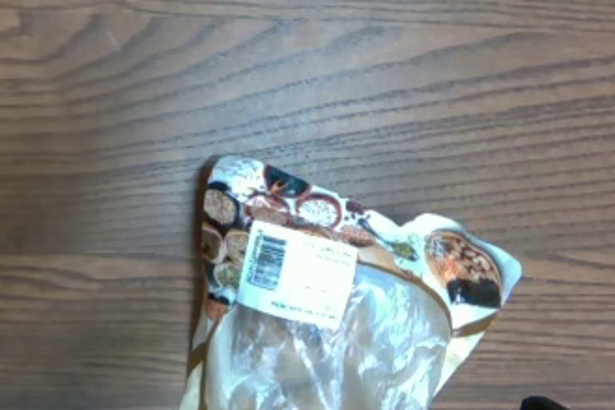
The real width of the white barcode label seen at (300, 264) is roughly 4.8 cm.
Looking through the camera, the snack bag seen at (354, 300) is about 27.1 cm away.
The distance from the white barcode label seen at (300, 264) to the snack bag seen at (354, 300) is 2.9 cm.
